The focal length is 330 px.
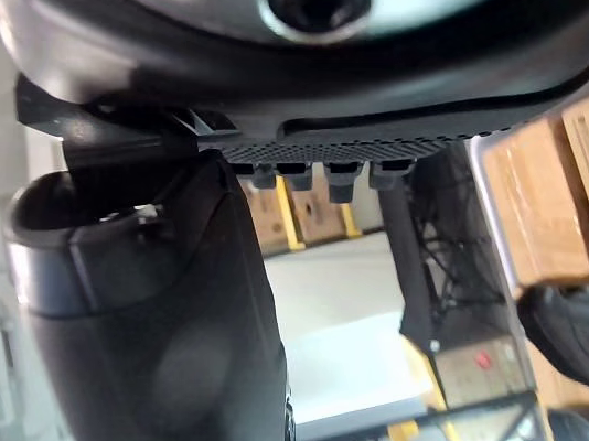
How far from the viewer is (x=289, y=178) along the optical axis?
0.14m

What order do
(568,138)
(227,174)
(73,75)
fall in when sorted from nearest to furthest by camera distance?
(73,75) → (227,174) → (568,138)

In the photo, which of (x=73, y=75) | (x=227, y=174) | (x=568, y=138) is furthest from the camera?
(x=568, y=138)

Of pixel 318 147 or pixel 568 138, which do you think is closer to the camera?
pixel 318 147

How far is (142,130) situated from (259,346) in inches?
1.99

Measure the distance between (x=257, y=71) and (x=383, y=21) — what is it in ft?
0.06

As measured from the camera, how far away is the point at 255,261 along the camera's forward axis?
0.08m

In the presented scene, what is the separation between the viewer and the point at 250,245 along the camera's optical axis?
7.7cm

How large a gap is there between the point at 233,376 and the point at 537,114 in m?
0.08

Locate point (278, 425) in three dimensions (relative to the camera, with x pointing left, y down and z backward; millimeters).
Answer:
(4, 51, -83)

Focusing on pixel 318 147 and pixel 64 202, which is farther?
pixel 318 147

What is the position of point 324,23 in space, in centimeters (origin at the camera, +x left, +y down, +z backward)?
(-0.4, -2.9, -4.9)

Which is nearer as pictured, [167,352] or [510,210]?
[167,352]

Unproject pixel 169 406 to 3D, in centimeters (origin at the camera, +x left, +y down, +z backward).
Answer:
(2.3, 3.4, -5.9)

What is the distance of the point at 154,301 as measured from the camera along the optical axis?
54mm

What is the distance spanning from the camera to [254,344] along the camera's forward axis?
7.1 cm

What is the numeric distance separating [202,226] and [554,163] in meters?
0.45

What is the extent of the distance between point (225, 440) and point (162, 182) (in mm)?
53

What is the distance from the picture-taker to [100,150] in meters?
0.06

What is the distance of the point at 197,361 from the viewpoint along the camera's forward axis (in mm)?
60

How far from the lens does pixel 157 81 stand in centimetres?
5.0

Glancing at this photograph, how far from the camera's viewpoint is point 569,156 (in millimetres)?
364

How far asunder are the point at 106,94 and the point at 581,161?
44.4cm
